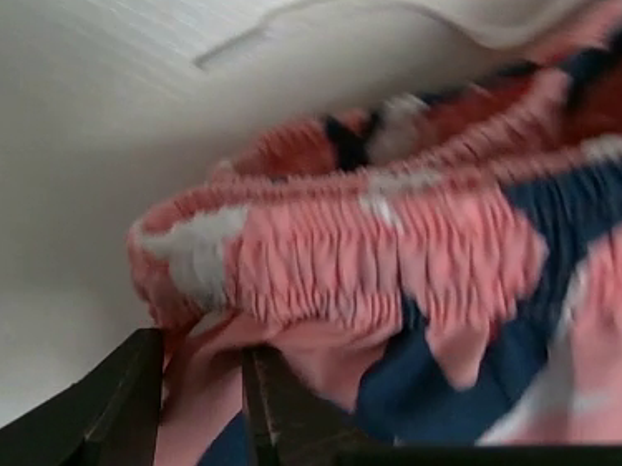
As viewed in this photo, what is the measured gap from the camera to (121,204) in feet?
0.483

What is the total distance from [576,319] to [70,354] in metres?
0.128

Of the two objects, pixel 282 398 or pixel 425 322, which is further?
pixel 425 322

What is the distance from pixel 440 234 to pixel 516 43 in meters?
0.052

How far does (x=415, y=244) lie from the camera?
13.5 centimetres

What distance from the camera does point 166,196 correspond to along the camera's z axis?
0.150m

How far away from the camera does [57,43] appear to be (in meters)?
0.122

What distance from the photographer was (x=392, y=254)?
0.135m

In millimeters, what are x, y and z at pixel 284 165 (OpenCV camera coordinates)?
(-6, -15, 146)

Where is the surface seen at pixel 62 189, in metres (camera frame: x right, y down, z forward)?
(-0.056, -0.010, 0.140)

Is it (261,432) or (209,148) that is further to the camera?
(209,148)

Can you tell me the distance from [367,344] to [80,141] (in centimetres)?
7.6

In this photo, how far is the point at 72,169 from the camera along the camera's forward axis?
138 millimetres

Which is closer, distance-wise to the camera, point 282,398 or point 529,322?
point 282,398

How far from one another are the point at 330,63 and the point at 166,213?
49 millimetres

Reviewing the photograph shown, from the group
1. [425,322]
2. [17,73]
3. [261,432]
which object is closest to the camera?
[261,432]

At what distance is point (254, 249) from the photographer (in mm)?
130

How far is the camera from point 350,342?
0.141 m

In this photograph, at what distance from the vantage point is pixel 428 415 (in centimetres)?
14.8

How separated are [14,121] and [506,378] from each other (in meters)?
0.122

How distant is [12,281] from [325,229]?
0.260 feet

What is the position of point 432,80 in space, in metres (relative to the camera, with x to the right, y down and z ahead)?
(0.028, -0.035, 0.156)

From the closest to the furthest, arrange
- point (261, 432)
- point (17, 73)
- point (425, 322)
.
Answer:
point (261, 432), point (17, 73), point (425, 322)
